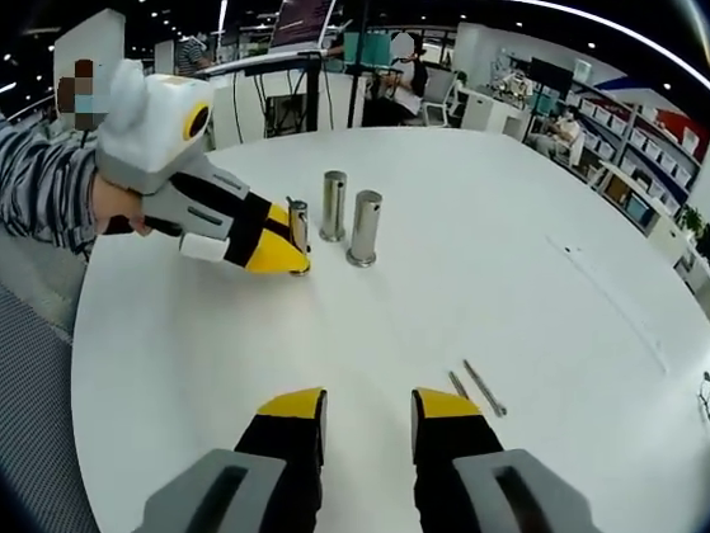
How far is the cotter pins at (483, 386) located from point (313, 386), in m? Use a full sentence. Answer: The real-world distance between the cotter pins at (483, 386) and point (313, 386) is approximately 0.117 meters.
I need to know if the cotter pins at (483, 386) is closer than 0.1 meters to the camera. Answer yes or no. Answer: No.
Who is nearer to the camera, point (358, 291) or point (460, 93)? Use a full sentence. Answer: Weighing point (358, 291) against point (460, 93) for camera distance, the nearer is point (358, 291).
